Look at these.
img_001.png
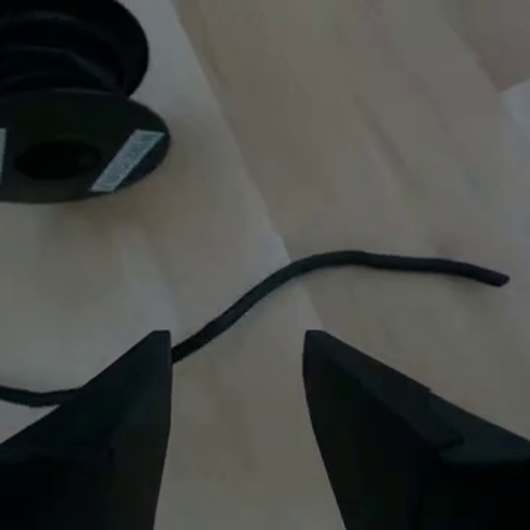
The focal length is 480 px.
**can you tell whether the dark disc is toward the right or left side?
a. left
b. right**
a

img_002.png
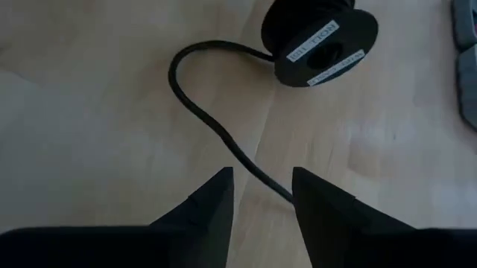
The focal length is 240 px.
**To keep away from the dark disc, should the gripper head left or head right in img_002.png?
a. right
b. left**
b

